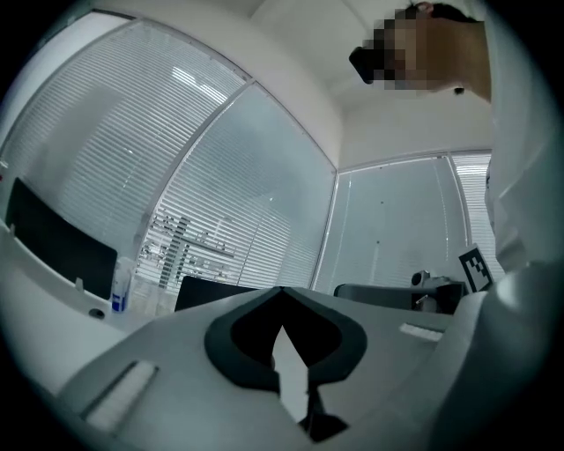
**Which is the more faraway one, point (178, 171) or point (365, 236)?**
My answer is point (365, 236).

**Is point (372, 187) more remote from the camera than point (224, 287)? (yes/no)**
Yes.

**How far back from the lens is point (391, 251), in inches? A rough figure will do.**
Roughly 32 inches.

**How far apart are point (372, 187) and point (391, 251) in real space, point to point, in inches? A rough figure will do.**
Around 25 inches, point to point.

**Point (366, 162) or point (351, 156), which one's closer?**
Point (366, 162).

